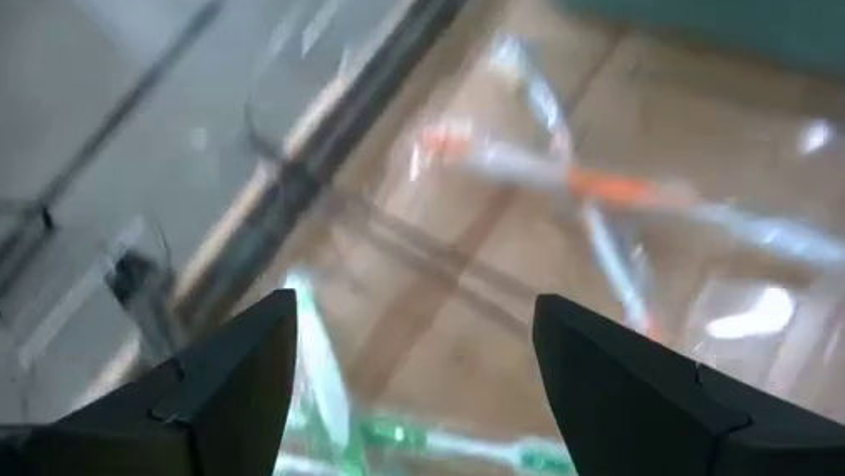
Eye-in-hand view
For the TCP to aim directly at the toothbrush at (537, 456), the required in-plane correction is 5.9 cm right and 10.8 cm down.
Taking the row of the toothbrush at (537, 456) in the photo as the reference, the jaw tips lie above it.
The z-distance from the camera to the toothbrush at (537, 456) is 22.4 cm.
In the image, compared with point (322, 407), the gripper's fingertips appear higher.
